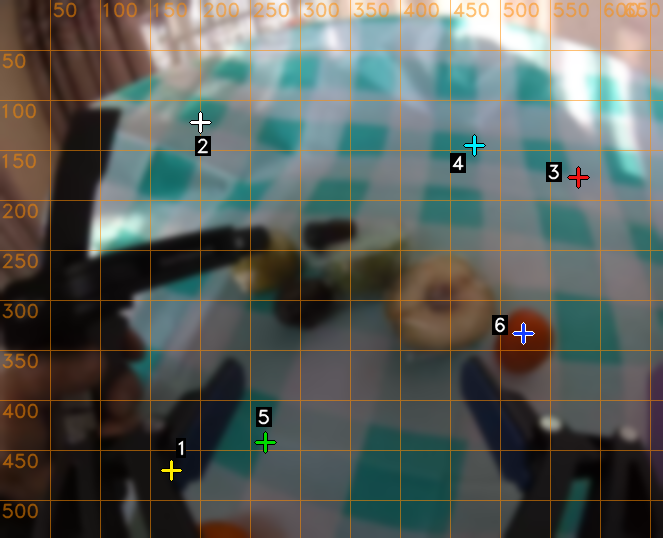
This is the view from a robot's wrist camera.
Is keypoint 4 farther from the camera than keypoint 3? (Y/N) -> Y
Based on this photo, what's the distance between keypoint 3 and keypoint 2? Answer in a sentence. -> In the real scene, keypoint 3 and keypoint 2 are separated by 454mm, point to point.
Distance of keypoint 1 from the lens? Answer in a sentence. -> The camera is separated from keypoint 1 by 55mm.
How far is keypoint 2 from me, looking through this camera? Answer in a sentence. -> The camera is separated from keypoint 2 by 325mm.
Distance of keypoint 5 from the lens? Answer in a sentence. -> In this image, the depth of keypoint 5 is roughly 154mm.
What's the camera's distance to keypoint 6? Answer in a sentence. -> Along the camera's viewing axis, keypoint 6 is 130mm out.
